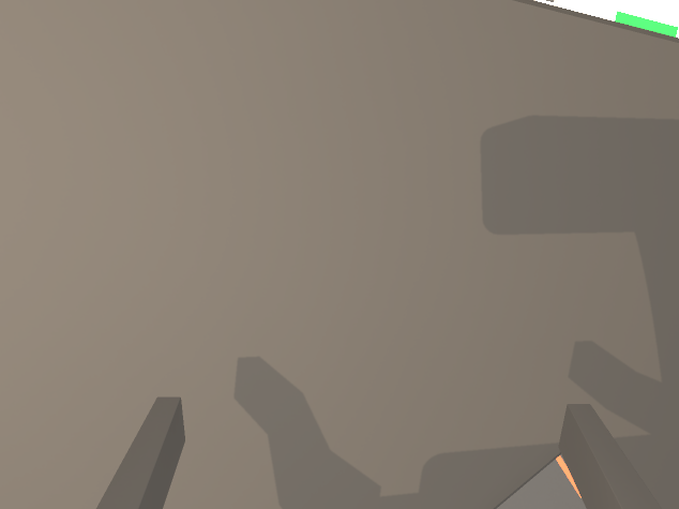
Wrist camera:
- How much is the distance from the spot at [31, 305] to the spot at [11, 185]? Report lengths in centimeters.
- Looks like 2.7 centimeters.
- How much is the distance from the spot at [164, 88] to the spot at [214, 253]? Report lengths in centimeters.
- Looks like 3.9 centimeters.
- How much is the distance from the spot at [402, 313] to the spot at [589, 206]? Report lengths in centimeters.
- Looks like 6.2 centimeters.
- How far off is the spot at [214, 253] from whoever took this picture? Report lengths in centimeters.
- Looks like 14.9 centimeters.
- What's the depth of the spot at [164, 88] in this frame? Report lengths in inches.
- About 5.5 inches from the camera.
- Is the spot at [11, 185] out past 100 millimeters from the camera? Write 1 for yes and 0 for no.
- 1
